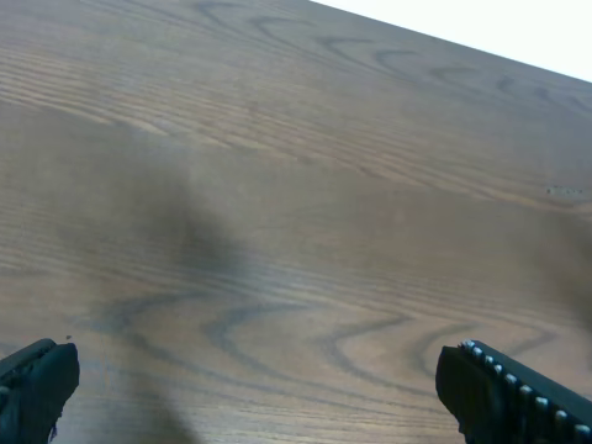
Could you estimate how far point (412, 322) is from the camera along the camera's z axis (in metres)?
0.439

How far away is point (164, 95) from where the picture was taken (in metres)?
0.477

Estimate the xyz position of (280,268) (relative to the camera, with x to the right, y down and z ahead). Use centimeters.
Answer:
(-1.7, 4.8, 41.7)

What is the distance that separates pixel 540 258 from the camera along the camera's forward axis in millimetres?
549

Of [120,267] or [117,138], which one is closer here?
[120,267]

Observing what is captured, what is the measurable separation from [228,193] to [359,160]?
185mm

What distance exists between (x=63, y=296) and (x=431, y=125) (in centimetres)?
53.2

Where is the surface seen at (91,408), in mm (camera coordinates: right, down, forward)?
(-162, 148, 302)

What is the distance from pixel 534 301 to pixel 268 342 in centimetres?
34.3

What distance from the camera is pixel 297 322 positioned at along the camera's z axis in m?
0.395

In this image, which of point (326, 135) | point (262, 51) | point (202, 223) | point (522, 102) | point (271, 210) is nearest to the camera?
point (202, 223)

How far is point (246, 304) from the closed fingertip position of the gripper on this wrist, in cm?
29.8

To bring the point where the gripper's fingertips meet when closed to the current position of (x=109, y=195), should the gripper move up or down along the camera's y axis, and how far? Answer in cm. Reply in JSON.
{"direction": "up", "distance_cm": 6.1}

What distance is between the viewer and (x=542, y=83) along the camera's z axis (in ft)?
2.545

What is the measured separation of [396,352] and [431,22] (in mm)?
582

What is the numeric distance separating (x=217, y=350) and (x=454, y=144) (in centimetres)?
45.3

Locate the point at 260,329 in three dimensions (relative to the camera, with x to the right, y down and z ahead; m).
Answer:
(-0.034, 0.102, 0.379)

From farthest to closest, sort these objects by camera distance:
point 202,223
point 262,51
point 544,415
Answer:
point 262,51 > point 202,223 > point 544,415

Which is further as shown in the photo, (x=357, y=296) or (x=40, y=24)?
(x=40, y=24)

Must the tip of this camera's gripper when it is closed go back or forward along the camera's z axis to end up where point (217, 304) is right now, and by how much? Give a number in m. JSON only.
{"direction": "forward", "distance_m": 0.282}

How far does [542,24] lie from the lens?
2.385 feet

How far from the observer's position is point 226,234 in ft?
1.360

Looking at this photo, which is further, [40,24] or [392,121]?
[392,121]

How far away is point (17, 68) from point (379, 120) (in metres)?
0.460

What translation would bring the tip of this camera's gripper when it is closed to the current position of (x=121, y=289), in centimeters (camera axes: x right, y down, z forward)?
(-15.0, 2.8, 25.8)

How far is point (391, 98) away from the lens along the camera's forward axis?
613 millimetres

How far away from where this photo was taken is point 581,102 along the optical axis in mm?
785
